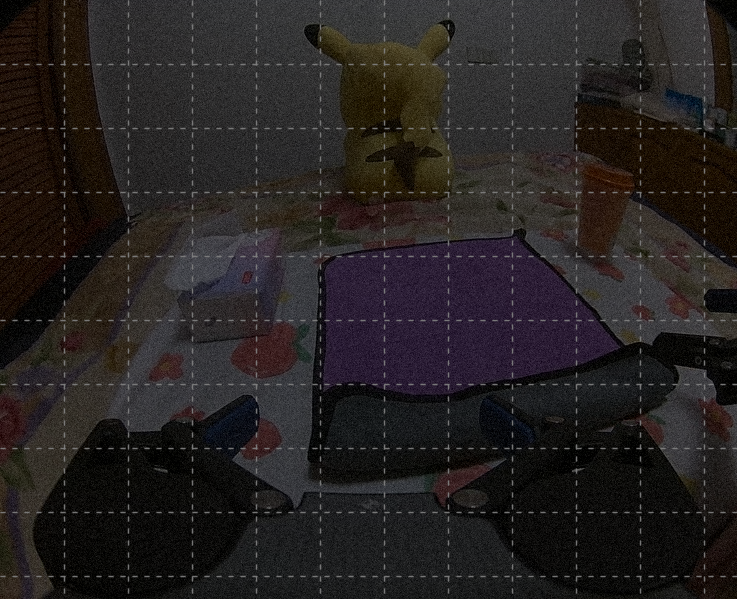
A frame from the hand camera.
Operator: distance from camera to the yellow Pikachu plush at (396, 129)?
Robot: 594 mm
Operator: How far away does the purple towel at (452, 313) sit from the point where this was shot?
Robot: 337 mm
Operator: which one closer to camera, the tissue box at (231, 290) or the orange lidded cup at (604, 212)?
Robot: The tissue box
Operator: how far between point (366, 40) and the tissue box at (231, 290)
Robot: 1553 mm
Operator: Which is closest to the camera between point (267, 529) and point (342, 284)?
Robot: Point (267, 529)
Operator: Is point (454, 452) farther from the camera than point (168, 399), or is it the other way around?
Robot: Point (168, 399)
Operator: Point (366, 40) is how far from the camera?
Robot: 1201 mm
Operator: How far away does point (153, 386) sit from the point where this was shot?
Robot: 278 mm
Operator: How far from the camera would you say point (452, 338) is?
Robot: 306 mm
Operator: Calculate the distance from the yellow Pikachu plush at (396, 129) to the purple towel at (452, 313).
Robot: 446 mm
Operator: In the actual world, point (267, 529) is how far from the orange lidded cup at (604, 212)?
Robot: 490 mm
